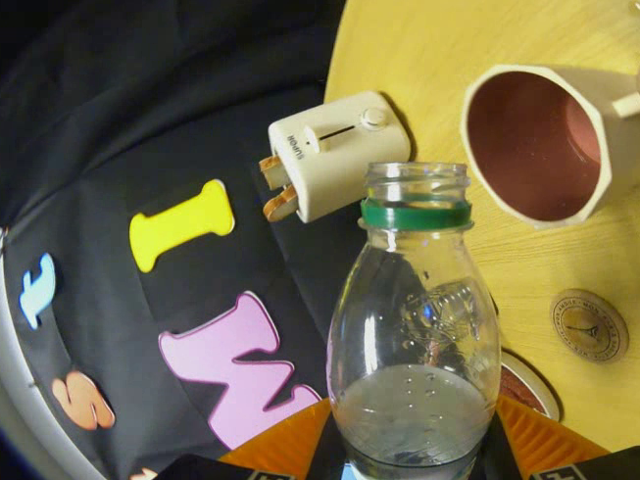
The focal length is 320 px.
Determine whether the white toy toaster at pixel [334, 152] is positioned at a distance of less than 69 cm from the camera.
Yes.
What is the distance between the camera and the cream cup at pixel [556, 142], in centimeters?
14
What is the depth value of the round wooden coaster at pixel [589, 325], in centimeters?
21
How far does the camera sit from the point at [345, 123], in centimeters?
37
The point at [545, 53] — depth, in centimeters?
14
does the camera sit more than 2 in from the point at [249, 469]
Yes.
